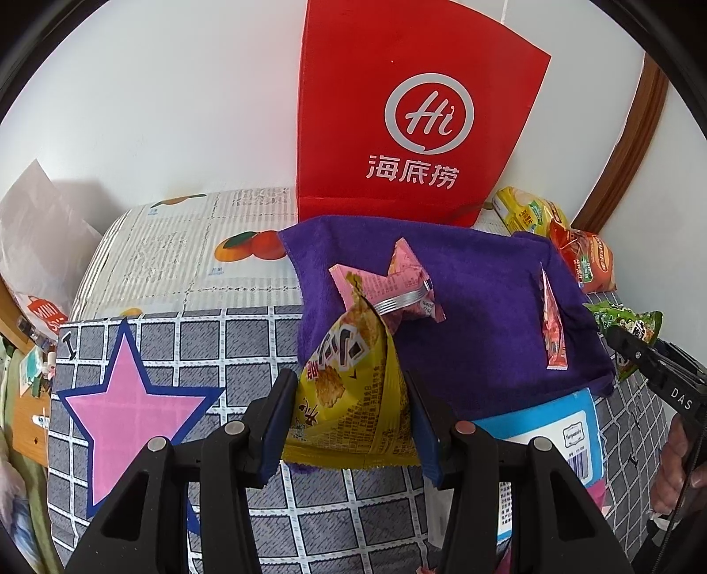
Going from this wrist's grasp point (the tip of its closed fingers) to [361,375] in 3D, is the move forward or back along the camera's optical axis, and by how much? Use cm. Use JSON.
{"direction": "back", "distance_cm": 3.5}

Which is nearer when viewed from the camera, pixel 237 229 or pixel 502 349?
pixel 502 349

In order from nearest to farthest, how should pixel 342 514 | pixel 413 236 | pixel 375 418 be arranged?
1. pixel 375 418
2. pixel 342 514
3. pixel 413 236

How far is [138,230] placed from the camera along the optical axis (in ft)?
0.886

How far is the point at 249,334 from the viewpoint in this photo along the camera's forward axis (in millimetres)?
214

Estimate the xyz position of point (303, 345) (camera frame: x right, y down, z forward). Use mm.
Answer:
(-33, 27, 193)

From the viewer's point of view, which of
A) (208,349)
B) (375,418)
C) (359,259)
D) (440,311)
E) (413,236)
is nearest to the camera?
(375,418)

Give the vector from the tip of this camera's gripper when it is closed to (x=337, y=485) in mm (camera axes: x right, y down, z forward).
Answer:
(-8, 90, 30)

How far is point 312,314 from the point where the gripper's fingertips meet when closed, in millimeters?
88

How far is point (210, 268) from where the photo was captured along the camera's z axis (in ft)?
0.827

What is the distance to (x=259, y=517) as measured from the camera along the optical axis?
13.8 cm

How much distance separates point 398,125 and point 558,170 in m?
0.441

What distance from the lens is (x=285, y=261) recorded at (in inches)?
10.56

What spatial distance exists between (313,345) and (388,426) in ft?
0.336

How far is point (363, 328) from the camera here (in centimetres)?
10.2

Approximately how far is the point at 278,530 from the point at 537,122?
2.005 ft

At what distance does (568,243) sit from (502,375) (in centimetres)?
25.4

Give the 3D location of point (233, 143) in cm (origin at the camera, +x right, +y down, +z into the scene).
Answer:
(-14.8, -21.0, 28.0)

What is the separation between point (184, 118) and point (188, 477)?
366mm

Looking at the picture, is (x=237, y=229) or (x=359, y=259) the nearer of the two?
(x=359, y=259)

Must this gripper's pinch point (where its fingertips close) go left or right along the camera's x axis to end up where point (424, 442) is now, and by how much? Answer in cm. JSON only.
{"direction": "right", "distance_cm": 2.5}

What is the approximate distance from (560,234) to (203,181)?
20.79 inches

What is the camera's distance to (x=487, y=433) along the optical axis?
0.070m

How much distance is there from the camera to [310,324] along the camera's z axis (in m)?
0.204

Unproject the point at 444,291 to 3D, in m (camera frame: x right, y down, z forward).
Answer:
(0.098, -0.016, 0.268)

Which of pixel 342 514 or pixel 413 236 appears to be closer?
pixel 342 514

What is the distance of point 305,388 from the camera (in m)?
0.106
